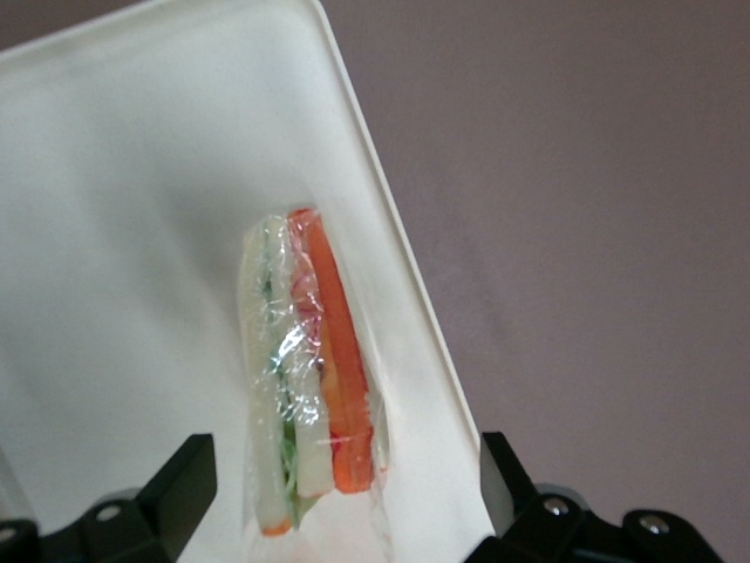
(1) Is the pointing axis of your fingers within 10 mm of the sandwich located at <306, 373>?
Solution: no
(2) side-to-side offset of the tray located at <141, 210> from fingertips
Solution: It comes to 116 mm left.
(3) In the direction the gripper is pointing, how far off is the tray located at <141, 210>?
Solution: Roughly 90 mm ahead of the tips.
(4) Suppose you drive the end effector forward by 20 mm. Would you still come up short of the sandwich located at <306, 373>?
Solution: yes
